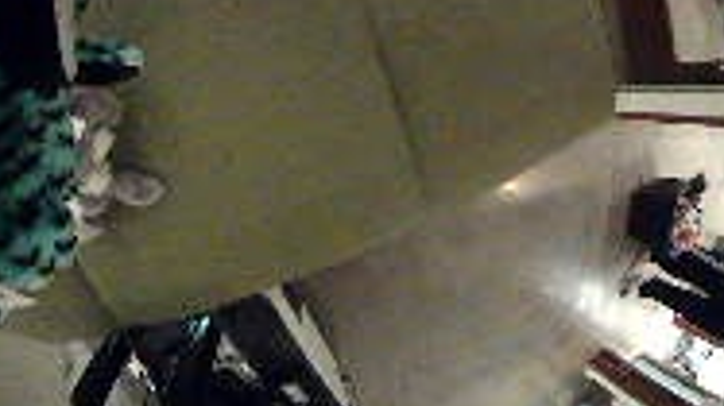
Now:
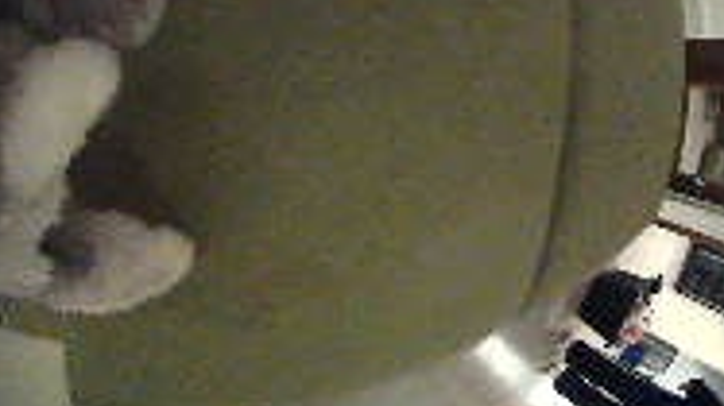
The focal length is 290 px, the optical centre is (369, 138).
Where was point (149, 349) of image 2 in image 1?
[181, 240]
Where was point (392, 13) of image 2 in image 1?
[235, 58]
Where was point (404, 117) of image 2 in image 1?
[256, 99]
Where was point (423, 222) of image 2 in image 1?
[287, 145]
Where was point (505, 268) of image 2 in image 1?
[372, 167]
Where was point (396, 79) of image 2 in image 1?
[246, 84]
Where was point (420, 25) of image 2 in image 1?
[249, 57]
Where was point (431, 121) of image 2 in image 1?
[271, 96]
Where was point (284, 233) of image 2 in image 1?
[221, 162]
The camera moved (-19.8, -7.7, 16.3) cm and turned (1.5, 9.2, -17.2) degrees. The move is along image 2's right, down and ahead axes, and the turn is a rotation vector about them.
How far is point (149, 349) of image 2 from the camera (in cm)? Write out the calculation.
Match in image 1: (181, 240)
Lens distortion: too large to triangulate
Depth ≈ 12.7 cm
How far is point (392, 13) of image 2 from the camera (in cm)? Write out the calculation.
Match in image 1: (235, 58)
Lens distortion: too large to triangulate
Depth ≈ 15.2 cm
